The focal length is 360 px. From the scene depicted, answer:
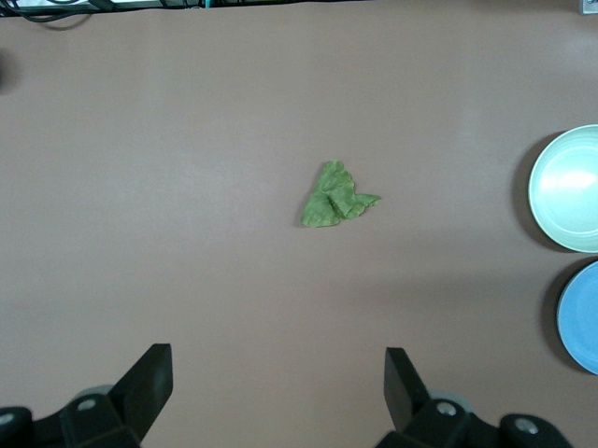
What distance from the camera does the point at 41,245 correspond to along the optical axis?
24.14 inches

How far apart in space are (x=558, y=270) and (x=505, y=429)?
61.2cm

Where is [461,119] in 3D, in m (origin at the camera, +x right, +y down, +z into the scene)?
(0.259, -0.178, 0.586)

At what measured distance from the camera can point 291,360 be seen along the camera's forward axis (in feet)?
1.988

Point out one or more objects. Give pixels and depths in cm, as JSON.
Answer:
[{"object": "mint plate", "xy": [570, 186], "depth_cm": 57.7}, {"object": "blue plate", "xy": [581, 318], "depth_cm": 58.2}]

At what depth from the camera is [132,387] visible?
0.389ft

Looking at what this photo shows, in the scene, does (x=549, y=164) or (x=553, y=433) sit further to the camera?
(x=549, y=164)

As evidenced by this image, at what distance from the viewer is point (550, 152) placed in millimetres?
568

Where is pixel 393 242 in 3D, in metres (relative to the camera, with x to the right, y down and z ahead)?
(0.151, 0.023, 0.595)

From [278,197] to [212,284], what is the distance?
183mm

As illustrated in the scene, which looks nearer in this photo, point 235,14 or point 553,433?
point 553,433

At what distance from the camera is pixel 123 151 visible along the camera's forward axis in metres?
0.604

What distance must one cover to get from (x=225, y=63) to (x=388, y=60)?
26.6 cm

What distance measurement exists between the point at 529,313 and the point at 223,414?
53.9cm

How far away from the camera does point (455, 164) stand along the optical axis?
588 millimetres

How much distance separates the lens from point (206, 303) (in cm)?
60.8

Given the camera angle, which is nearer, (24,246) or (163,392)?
(163,392)

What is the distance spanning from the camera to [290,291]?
60.3 cm
